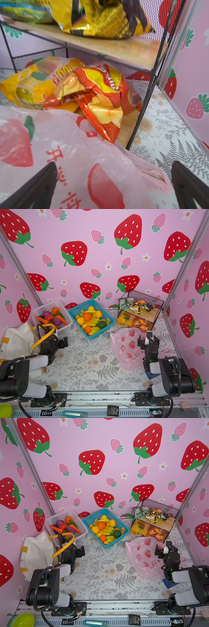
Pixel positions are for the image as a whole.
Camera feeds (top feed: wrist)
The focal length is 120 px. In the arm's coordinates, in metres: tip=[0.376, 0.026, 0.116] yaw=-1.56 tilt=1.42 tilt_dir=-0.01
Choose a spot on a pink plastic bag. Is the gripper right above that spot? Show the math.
Pink plastic bag: pixel (21, 144)
Spot straight below the gripper: (105, 195)
Error right in the image: about -0.101 m
Error up in the image: about 0.036 m
Image right, in the arm's axes = (cos(yaw), sin(yaw)) = (cos(-1.56), sin(-1.56)) = (0.011, -1.000)
Image up, in the arm's axes = (-sin(yaw), cos(yaw)) = (1.000, 0.011)
Move = error right * image right + error up * image up = -0.101 * (0.011, -1.000) + 0.036 * (1.000, 0.011) = (0.035, 0.101) m
Target = tip + move = (0.376, 0.026) + (0.035, 0.101) = (0.411, 0.127) m
Length of the move = sqrt(0.035^2 + 0.101^2) = 0.107 m
Lined up (within 0.02 m)? 0.107 >= 0.02, so no
